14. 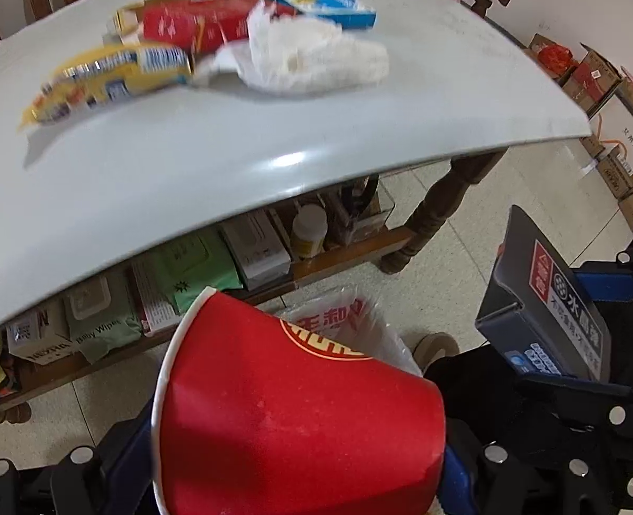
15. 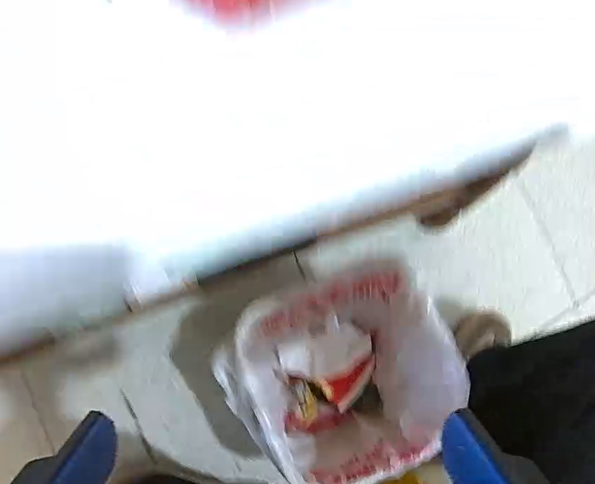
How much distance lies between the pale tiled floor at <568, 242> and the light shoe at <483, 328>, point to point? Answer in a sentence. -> I get 33.7cm.
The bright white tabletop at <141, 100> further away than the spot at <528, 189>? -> no
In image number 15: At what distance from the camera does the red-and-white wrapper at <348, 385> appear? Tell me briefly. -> Roughly 57.4cm.
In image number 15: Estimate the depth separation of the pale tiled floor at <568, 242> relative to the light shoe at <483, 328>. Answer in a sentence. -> That's about 14.1cm.
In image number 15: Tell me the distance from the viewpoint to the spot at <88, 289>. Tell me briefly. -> Close to 15.6cm.
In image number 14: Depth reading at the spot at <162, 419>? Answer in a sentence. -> It's about 7.6cm away.
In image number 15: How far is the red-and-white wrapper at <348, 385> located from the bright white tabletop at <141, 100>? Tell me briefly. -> Just about 49.2cm.
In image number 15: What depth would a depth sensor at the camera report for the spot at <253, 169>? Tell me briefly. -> Estimated at 17.6cm.
